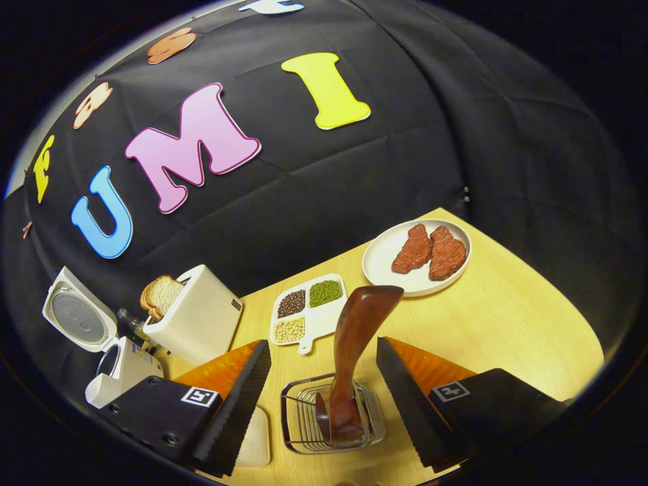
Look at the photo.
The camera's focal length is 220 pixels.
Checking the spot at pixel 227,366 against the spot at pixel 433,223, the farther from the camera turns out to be the spot at pixel 433,223.
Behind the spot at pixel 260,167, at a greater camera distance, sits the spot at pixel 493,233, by 11 centimetres.
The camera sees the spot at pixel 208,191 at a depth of 51 centimetres.
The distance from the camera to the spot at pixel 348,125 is 49 centimetres.
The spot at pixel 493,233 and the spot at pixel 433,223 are 46 centimetres apart.
